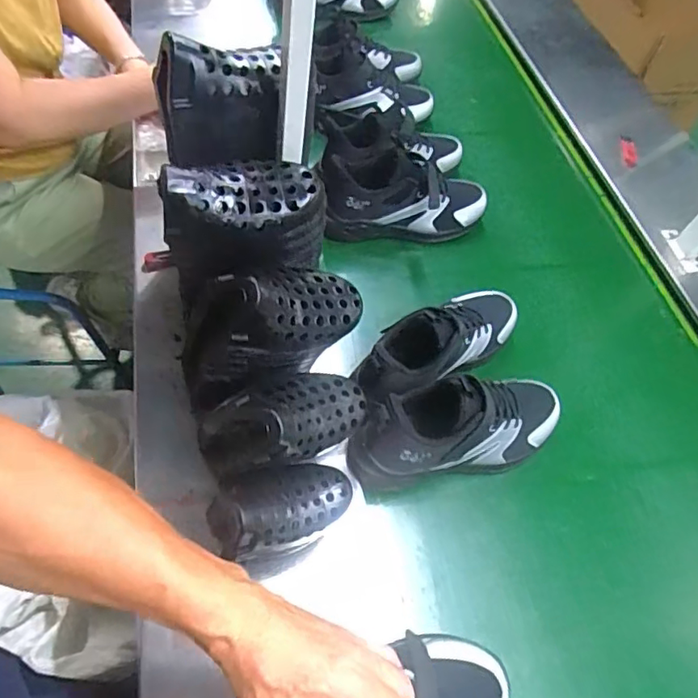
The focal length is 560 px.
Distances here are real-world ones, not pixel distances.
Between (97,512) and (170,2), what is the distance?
4.684 feet

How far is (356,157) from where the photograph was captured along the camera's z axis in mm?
811

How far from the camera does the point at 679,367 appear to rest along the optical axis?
31.90 inches

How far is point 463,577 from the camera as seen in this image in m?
0.611

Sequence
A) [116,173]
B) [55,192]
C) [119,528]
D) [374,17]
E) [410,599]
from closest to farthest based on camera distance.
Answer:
[119,528] → [410,599] → [55,192] → [116,173] → [374,17]

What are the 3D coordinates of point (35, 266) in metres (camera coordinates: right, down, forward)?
(-0.538, -0.143, 0.957)

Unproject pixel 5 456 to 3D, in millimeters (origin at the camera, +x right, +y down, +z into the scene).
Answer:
(-186, 58, 304)

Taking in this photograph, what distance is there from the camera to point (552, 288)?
85.4 centimetres

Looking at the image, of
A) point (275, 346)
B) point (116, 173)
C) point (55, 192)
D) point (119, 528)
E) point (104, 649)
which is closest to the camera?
point (119, 528)

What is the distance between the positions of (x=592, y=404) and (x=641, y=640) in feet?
0.915

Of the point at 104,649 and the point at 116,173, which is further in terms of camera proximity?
the point at 116,173

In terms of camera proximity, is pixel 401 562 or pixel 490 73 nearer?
pixel 401 562

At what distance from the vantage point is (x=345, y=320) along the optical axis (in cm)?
51.6

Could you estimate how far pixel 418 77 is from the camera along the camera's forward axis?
1063 mm

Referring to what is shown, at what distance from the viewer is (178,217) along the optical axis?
1.558 feet

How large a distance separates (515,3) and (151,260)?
1.231 metres

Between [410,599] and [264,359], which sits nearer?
[264,359]

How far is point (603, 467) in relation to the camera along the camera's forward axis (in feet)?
2.287

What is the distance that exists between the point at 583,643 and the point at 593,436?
0.243m

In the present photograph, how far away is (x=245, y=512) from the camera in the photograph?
0.479 metres

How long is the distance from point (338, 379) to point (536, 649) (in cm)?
34.8

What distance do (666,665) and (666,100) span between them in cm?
195.9

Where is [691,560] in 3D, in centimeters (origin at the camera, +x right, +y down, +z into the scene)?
(38.7, 23.8, 64.0)
